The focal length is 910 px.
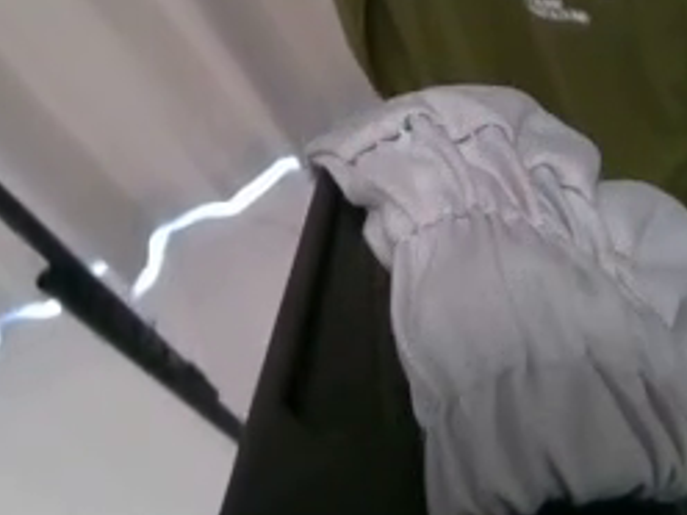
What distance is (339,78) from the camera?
1.64 m

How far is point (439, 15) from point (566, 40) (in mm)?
116

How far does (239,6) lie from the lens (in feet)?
4.71

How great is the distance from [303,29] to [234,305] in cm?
50.6

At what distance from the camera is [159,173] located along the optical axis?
1645mm

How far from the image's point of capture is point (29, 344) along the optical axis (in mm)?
1743

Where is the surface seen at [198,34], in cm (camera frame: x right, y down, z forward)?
(-23.8, -36.6, 144.7)

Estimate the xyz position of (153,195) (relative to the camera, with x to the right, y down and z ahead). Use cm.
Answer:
(-35.6, -11.8, 168.4)

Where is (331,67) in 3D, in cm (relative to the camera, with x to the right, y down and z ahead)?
(-2.3, -34.5, 161.4)

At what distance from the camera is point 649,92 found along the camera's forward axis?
2.435 feet

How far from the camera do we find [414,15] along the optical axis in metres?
0.80

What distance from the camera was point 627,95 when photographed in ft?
2.49

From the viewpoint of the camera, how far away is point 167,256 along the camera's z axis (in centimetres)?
174.0

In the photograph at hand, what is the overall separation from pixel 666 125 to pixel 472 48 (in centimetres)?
18.0

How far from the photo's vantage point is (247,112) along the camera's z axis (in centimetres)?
161.0
